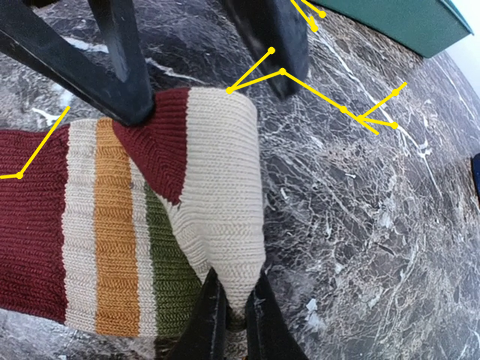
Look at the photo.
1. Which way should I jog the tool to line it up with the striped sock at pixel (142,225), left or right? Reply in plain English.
left
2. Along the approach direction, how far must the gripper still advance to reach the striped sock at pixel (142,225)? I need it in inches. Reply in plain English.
It's 0.5 inches.
